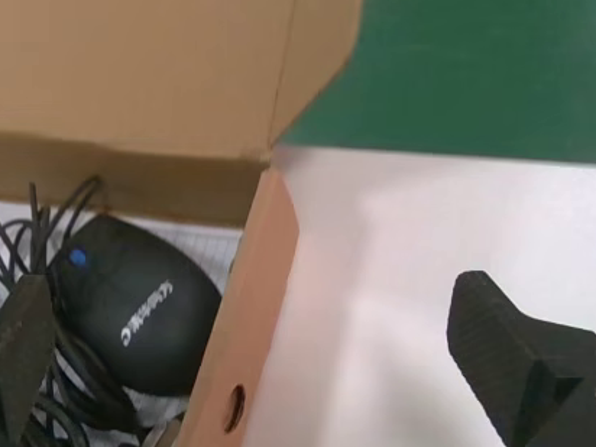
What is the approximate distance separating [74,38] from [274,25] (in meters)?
0.099

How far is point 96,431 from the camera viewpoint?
25.3cm

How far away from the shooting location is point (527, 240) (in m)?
0.263

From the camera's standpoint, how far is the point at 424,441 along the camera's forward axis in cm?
24.1

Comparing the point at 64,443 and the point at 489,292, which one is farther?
the point at 64,443

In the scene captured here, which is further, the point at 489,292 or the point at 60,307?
the point at 60,307

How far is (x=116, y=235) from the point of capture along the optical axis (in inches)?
10.73

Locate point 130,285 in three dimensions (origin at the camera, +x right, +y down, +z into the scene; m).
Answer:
(-0.069, 0.026, 0.253)

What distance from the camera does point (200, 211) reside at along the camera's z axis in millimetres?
296

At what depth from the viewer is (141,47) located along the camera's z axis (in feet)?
0.908

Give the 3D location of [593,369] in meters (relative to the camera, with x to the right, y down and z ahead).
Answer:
(0.050, 0.025, 0.115)

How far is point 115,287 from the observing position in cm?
25.4

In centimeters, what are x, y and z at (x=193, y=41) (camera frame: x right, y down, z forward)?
(-4.5, -7.7, 26.9)

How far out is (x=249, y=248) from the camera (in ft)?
0.761

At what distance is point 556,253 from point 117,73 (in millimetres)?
198

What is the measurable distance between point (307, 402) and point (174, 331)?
62 millimetres

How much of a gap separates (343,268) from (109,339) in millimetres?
103

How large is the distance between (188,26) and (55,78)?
7.0cm

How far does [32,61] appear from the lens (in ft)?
0.962

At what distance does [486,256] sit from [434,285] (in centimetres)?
2.3
